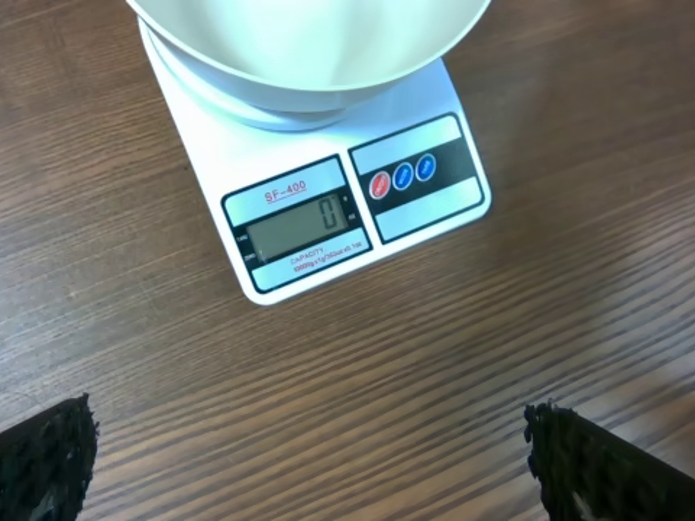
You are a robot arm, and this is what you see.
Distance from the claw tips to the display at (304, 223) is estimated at 6.5 inches.
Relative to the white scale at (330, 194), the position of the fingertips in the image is lower.
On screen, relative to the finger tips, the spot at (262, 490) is lower.
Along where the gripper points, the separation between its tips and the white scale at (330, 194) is 6.8 inches.
